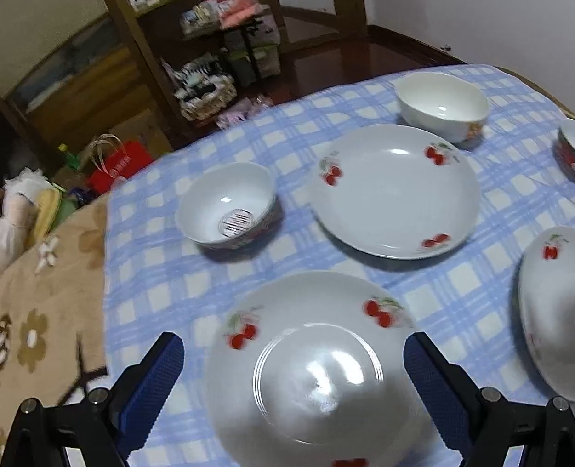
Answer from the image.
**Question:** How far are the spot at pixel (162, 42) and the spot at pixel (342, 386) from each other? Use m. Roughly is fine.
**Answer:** 1.55 m

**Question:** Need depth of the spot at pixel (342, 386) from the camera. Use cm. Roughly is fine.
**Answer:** 21 cm

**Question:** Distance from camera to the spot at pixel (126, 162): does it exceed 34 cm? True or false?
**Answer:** true

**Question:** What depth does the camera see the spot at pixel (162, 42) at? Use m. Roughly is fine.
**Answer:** 1.08 m

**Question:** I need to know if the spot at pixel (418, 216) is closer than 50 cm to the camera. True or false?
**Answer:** true

